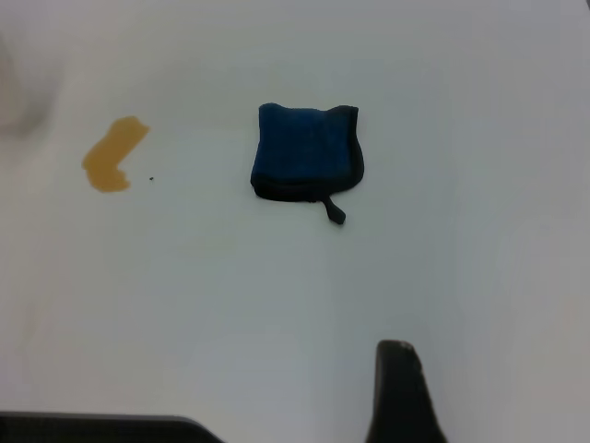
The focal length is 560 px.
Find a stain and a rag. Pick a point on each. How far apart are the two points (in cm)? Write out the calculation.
Stain: pixel (115, 153), depth ≈ 61.6 cm
Rag: pixel (306, 152), depth ≈ 59.2 cm
Offset across the image ≈ 20.8 cm
Depth offset = 61.6 − 59.2 = 2.4 cm
Distance = √(offset across the image² + depth offset²) = √(20.8² + 2.4²) = 20.9 cm
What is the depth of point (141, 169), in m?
0.602
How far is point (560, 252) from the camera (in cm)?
52.6
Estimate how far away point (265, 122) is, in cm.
61.7
